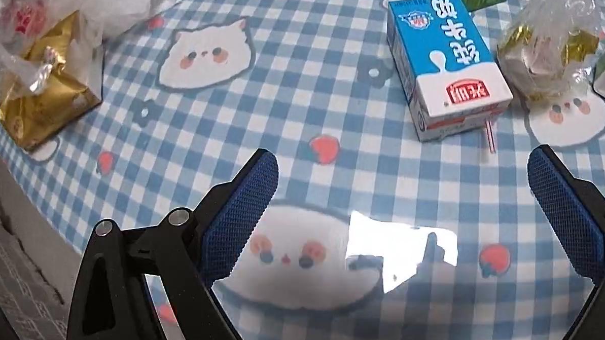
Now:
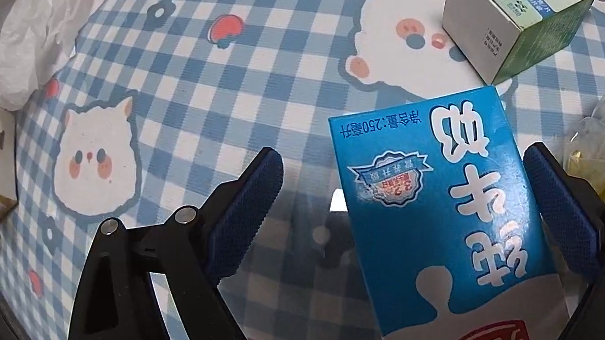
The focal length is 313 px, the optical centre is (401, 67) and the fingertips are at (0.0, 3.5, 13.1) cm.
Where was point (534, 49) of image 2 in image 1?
out of view
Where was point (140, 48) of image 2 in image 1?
out of view
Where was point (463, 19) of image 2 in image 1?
out of view
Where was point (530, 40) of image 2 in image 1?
out of view
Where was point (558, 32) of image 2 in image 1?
out of view
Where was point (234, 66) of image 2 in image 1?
[319, 3]
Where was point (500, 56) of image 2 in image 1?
out of view
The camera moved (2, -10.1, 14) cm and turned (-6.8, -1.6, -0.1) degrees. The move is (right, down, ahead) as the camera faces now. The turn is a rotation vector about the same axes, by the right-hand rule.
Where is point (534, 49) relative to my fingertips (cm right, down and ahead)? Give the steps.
Same point in image 1: out of view, so can't triangulate
Depth by eye ≈ 15.3 cm
Right of the camera ≈ 6.9 cm
Down from the camera ≈ -0.9 cm
From the fingertips = (right, down, depth) − fingertips = (6.9, -0.9, 15.3) − (0.0, 3.5, 13.1) = (6.9, -4.4, 2.2) cm
Is that point where the fingertips would close? no
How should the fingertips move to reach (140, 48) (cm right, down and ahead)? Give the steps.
Same point in image 1: out of view, so can't triangulate
Depth by eye ≈ 15.9 cm
Right of the camera ≈ -17.9 cm
Down from the camera ≈ -1.3 cm
From the fingertips = (right, down, depth) − fingertips = (-17.9, -1.3, 15.9) − (0.0, 3.5, 13.1) = (-17.9, -4.8, 2.8) cm
Is that point where the fingertips would close? no
